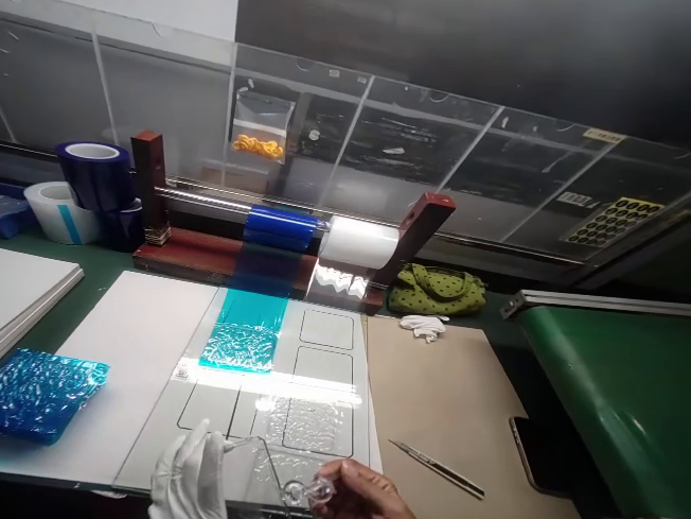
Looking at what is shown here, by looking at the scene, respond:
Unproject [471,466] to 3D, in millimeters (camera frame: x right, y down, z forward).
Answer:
(211, 453, 524)

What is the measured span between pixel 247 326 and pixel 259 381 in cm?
14.9

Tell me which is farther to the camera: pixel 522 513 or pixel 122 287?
pixel 122 287

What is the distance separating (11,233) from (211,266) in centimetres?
47.1

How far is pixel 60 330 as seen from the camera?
1.577 feet

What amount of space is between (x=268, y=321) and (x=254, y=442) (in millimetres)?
293

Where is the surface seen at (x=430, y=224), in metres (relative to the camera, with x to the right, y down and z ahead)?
(0.146, -0.078, 0.654)

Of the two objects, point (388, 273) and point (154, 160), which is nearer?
point (154, 160)

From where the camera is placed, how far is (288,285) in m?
0.680

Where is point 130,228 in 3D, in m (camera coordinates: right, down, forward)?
(-0.482, -0.097, 0.690)

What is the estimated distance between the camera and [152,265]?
663mm

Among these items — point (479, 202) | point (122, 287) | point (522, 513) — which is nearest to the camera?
point (522, 513)

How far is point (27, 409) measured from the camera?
31.4cm

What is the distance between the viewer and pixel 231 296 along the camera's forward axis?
64.4 centimetres

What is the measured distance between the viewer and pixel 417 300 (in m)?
0.802

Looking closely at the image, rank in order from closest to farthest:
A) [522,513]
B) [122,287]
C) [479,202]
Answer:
[522,513], [122,287], [479,202]

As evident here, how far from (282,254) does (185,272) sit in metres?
0.221

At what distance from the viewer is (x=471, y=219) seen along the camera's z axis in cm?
82.7

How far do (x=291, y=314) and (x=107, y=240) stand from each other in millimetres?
489

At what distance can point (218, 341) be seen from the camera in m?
0.564

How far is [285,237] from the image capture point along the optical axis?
2.161 ft

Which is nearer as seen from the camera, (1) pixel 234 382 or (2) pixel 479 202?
(1) pixel 234 382

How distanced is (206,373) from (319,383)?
0.677 feet
